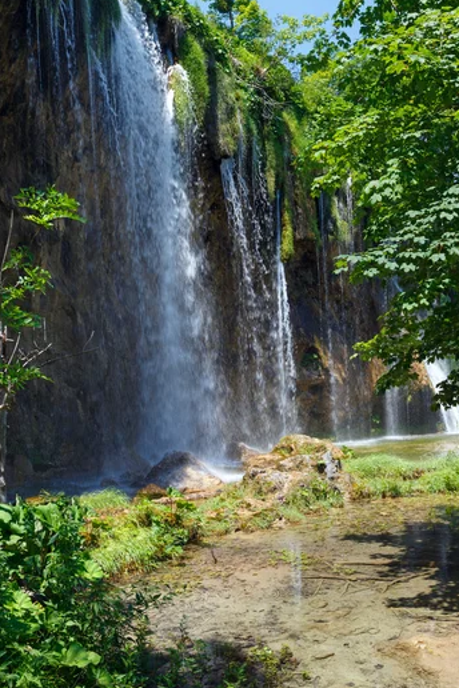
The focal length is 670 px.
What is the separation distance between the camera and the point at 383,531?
26.8 ft

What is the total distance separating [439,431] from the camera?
2959 centimetres

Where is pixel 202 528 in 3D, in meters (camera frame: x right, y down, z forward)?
(-0.34, 2.31, 8.39)

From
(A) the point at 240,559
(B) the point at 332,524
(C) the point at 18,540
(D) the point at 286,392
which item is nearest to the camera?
(C) the point at 18,540

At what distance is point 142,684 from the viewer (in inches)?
149

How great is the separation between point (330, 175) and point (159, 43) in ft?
52.5

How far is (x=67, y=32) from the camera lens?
51.1 feet

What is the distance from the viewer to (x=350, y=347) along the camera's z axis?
28485mm

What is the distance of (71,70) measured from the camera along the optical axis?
52.6ft

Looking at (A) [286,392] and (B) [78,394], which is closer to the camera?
(B) [78,394]

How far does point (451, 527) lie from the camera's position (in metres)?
8.16

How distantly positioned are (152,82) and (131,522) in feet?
51.0

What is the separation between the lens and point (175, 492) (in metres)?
9.68

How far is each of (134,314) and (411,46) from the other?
14.1 m

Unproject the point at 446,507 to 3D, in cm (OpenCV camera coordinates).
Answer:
(303, 228, 943)

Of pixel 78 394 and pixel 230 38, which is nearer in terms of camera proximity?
pixel 78 394

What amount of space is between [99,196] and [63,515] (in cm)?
1504

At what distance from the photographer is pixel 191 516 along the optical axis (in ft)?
28.3

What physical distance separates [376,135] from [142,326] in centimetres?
1340

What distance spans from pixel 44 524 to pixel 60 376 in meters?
13.7

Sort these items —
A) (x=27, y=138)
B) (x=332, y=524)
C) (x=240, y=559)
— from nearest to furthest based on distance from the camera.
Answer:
1. (x=240, y=559)
2. (x=332, y=524)
3. (x=27, y=138)

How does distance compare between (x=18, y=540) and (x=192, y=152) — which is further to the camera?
(x=192, y=152)

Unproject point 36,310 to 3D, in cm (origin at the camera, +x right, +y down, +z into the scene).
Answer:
(-455, -80, 1580)
